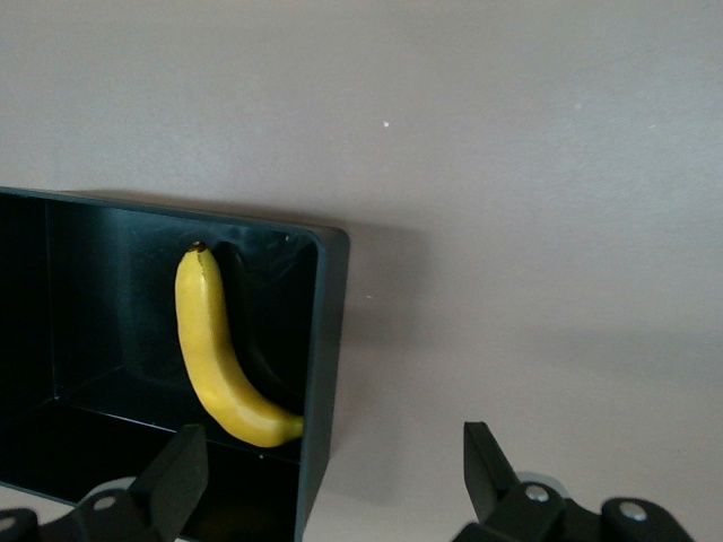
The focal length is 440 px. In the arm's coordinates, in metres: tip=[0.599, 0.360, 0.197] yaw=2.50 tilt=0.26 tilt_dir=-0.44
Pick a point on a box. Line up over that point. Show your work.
Box: pixel (96, 392)
Where the gripper would land: (409, 307)
Error right in the image: about -0.311 m
Error up in the image: about -0.100 m
Image right, in the arm's axes = (cos(yaw), sin(yaw)) = (cos(2.50), sin(2.50)) = (-0.801, 0.598)
Image up, in the arm's axes = (-sin(yaw), cos(yaw)) = (-0.598, -0.801)
Move = error right * image right + error up * image up = -0.311 * (-0.801, 0.598) + (-0.100) * (-0.598, -0.801) = (0.309, -0.106) m
Target = tip + move = (0.599, 0.360) + (0.309, -0.106) = (0.908, 0.254) m
Length of the move = sqrt(0.309^2 + (-0.106)^2) = 0.327 m
Lined up to begin with (within 0.02 m)? 0.327 >= 0.02, so no
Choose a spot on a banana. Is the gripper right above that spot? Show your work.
Banana: pixel (229, 398)
Where the gripper would land: (409, 307)
Error right in the image: about -0.140 m
Error up in the image: about -0.072 m
Image right, in the arm's axes = (cos(yaw), sin(yaw)) = (cos(2.50), sin(2.50)) = (-0.801, 0.598)
Image up, in the arm's axes = (-sin(yaw), cos(yaw)) = (-0.598, -0.801)
Move = error right * image right + error up * image up = -0.140 * (-0.801, 0.598) + (-0.072) * (-0.598, -0.801) = (0.155, -0.026) m
Target = tip + move = (0.599, 0.360) + (0.155, -0.026) = (0.754, 0.334) m
Length of the move = sqrt(0.155^2 + (-0.026)^2) = 0.157 m
Lined up (within 0.02 m)? 0.157 >= 0.02, so no
